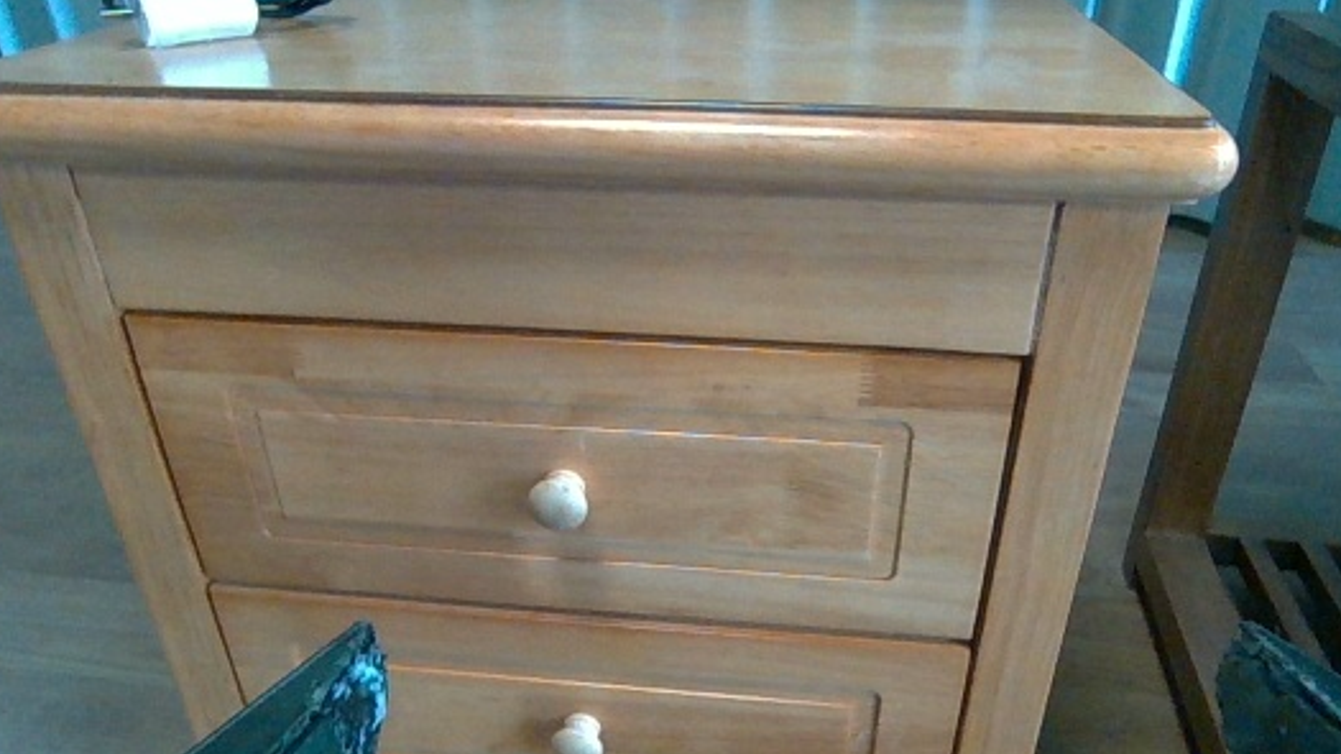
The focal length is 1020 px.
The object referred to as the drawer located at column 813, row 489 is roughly 368 millimetres long.
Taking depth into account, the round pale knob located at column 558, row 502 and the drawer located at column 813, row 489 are 107 millimetres apart.
